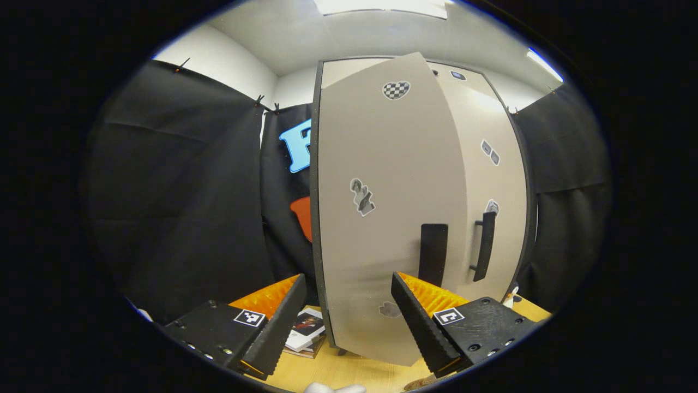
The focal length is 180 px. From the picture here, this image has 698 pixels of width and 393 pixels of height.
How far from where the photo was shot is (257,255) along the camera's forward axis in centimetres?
78.6

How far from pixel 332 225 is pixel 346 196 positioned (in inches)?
2.62

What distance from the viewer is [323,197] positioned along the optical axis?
0.325 m

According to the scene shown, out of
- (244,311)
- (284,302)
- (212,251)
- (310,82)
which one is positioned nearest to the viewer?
(244,311)

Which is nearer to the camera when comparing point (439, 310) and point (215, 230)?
point (439, 310)

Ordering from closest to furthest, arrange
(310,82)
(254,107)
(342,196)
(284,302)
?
(284,302) → (342,196) → (254,107) → (310,82)

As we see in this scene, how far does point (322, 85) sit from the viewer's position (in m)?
0.335

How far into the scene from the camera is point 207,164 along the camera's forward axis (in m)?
0.558

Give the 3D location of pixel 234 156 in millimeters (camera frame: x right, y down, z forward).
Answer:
(-558, -235, 705)

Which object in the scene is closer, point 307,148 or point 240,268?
point 240,268

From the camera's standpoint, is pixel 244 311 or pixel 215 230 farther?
pixel 215 230

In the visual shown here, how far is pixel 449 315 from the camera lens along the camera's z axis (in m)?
0.062

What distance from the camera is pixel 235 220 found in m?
0.696

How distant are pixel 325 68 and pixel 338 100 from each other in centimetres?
17.8

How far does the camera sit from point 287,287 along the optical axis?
0.116 m

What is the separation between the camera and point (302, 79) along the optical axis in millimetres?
1361

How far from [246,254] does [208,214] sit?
0.298 metres

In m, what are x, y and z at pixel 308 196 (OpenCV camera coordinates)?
(-0.212, -0.017, 0.910)

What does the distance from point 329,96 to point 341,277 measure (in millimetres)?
422

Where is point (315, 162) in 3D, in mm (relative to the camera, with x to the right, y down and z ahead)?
(-65, -82, 333)

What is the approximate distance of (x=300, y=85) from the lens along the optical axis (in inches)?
53.45

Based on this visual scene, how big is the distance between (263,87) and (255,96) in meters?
0.208

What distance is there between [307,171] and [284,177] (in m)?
0.146
